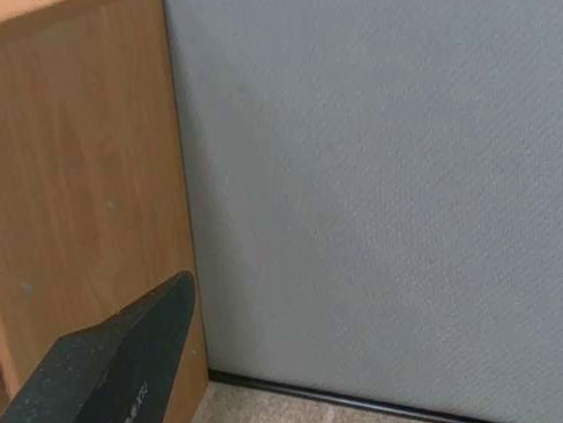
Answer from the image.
Operator: If I drew a straight line from pixel 320,20 to the grey wall panels @ 437,126, how long would it be in cm?
Robot: Around 15.0 centimetres, point to point.
Operator: From where the camera sits, does pixel 85,302 lie nearer than pixel 372,267? (Y/N)
Robot: Y
Operator: What distance separates pixel 320,20 from the camera in cm?
Robot: 60.4 centimetres.
Operator: Of pixel 85,38 and pixel 310,24, which has the smaller depth?
Robot: It looks like pixel 85,38 is nearer.
Operator: In this photo, does the grey wall panels @ 437,126 lie less than 30 centimetres from the point the shot was taken from? (Y/N)
Robot: N
Operator: If I drew a straight line from pixel 85,302 to pixel 383,310, how long would it be in cm?
Robot: Somewhere around 34.1 centimetres.
